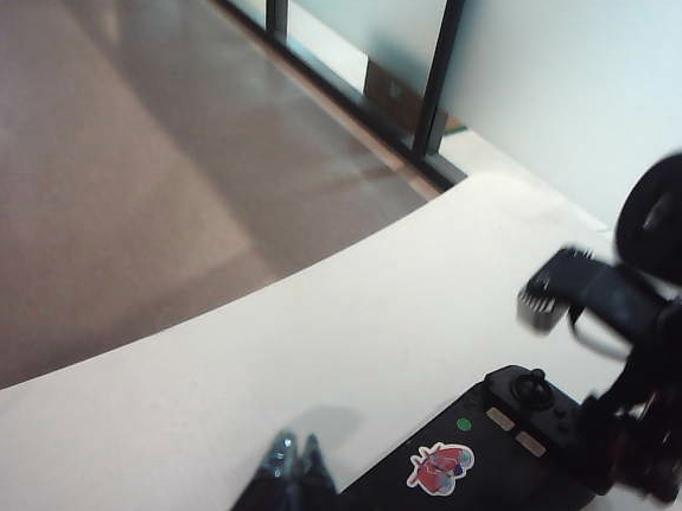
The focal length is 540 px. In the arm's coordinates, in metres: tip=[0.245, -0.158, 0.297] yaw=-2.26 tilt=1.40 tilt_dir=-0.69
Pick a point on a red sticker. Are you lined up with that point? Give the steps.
Red sticker: at (441, 464)
Where the gripper would land if lowered straight down: below the picture
Offset right in the picture ≈ 0.085 m
Offset up in the picture ≈ 0.139 m
Picture right, in the arm's axes = (cos(yaw), sin(yaw)) = (cos(-2.26), sin(-2.26)) = (-0.636, -0.772)
Picture up, in the arm's axes = (-sin(yaw), cos(yaw)) = (0.772, -0.636)
Move = offset right · picture right + offset up · picture up = 0.085 · (-0.636, -0.772) + 0.139 · (0.772, -0.636) = (0.053, -0.154) m
Target = tip + move = (0.245, -0.158) + (0.053, -0.154) = (0.298, -0.312) m
Distance to move = √(0.053² + (-0.154)²) = 0.163 m
Lined up (within 0.02 m)? 0.163 ≥ 0.02, so no
